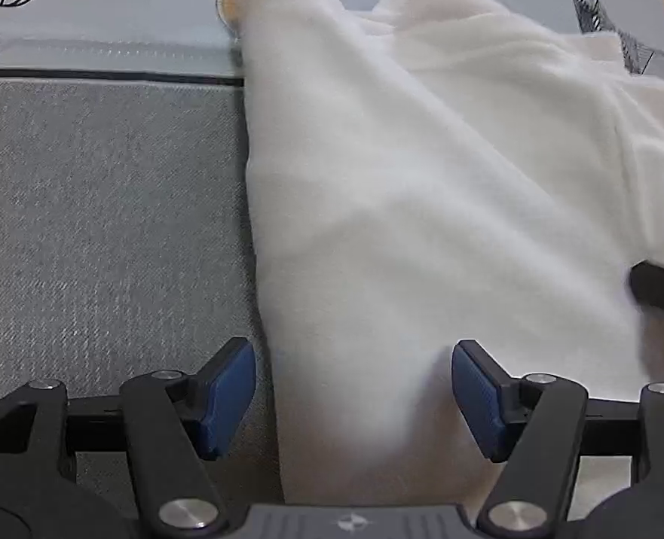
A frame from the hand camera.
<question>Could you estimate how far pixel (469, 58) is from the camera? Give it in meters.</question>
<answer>approx. 0.218 meters</answer>
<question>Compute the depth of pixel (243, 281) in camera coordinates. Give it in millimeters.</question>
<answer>approx. 207 millimeters</answer>
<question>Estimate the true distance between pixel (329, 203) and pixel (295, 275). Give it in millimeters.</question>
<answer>approx. 24 millimeters</answer>
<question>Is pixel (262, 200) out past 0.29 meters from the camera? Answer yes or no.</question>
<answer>no</answer>
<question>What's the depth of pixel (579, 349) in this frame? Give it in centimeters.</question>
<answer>approx. 18.8 centimeters</answer>
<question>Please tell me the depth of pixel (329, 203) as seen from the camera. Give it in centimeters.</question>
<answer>approx. 17.2 centimeters</answer>
